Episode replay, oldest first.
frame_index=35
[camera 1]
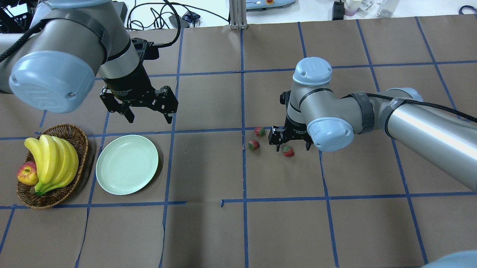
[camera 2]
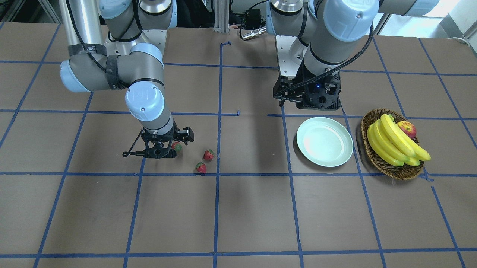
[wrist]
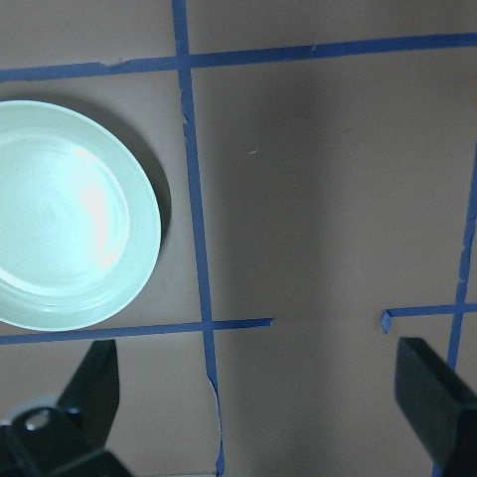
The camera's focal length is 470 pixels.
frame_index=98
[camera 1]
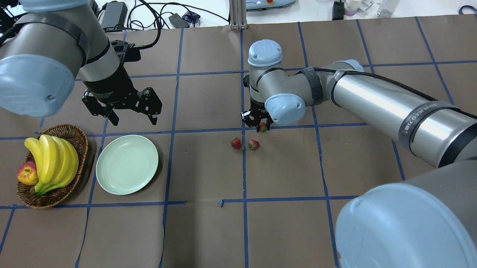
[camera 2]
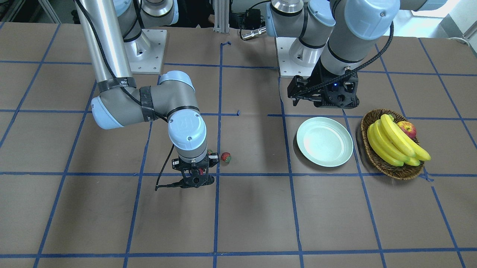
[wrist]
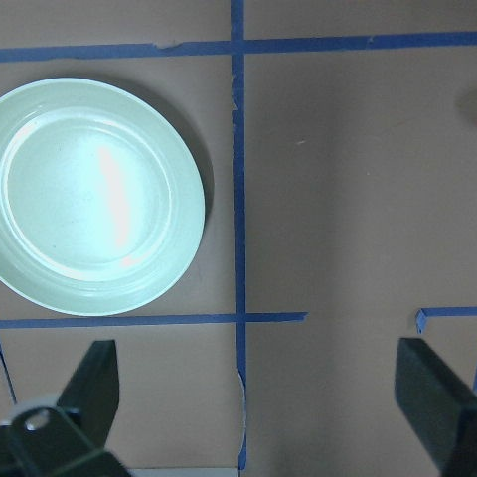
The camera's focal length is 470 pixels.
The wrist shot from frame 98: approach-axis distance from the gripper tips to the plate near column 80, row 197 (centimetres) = 23.3
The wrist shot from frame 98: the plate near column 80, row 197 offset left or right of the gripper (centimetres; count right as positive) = -13.4
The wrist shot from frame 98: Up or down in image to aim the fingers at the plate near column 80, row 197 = up
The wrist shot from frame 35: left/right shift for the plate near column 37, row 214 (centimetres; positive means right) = -17.2
